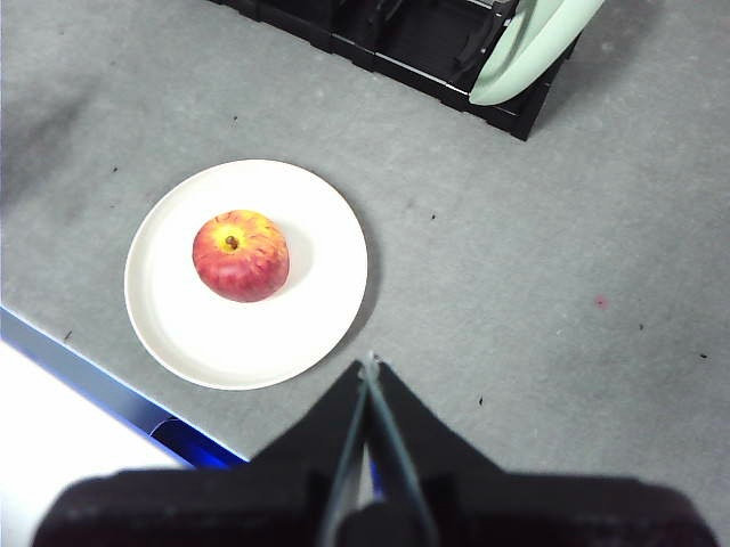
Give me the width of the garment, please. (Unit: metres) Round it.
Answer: no garment in view
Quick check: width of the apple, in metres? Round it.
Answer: 0.07
